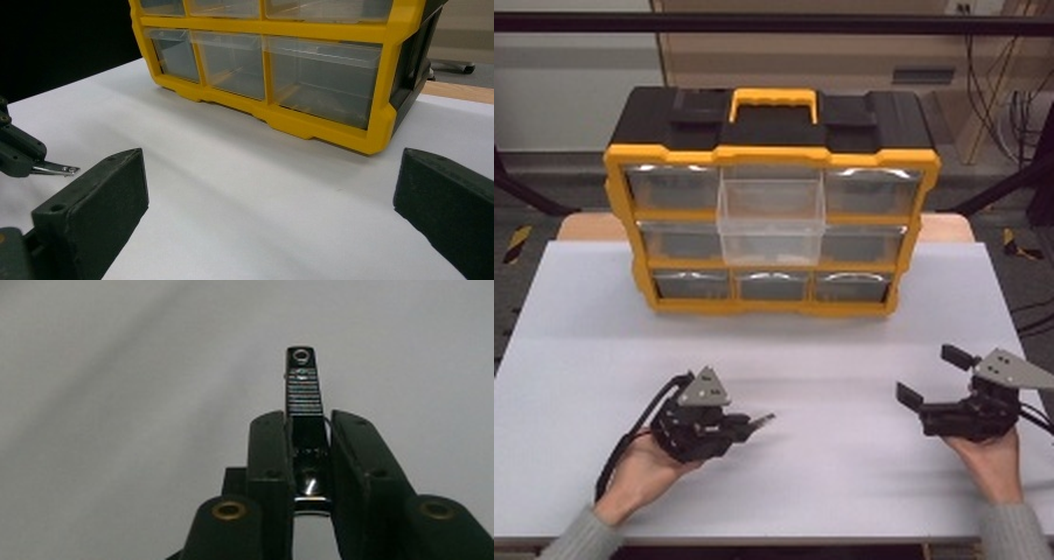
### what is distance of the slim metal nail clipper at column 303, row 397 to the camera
4.2 inches

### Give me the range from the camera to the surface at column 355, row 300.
8.0 inches

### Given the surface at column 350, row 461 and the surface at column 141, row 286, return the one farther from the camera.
the surface at column 141, row 286

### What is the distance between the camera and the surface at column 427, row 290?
8.3 inches

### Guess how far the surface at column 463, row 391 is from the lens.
7.2 inches

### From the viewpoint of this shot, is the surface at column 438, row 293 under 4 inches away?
no

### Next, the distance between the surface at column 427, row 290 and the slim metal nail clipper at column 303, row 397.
5.7 inches

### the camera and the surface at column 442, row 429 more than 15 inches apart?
no

